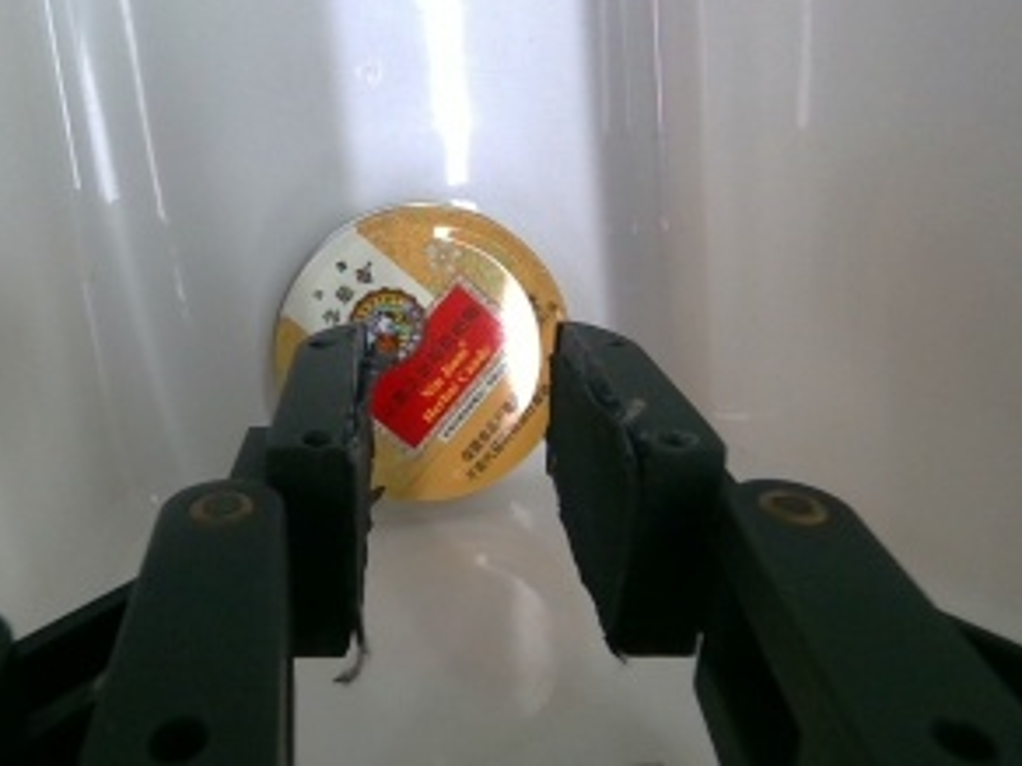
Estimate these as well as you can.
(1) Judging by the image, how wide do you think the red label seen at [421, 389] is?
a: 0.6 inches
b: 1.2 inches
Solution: a: 0.6 inches
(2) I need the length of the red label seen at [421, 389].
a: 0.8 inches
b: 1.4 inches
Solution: b: 1.4 inches
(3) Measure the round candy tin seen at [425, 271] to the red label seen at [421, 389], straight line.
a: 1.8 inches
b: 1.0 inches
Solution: b: 1.0 inches
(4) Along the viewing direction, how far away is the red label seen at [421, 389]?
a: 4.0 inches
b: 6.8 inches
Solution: b: 6.8 inches
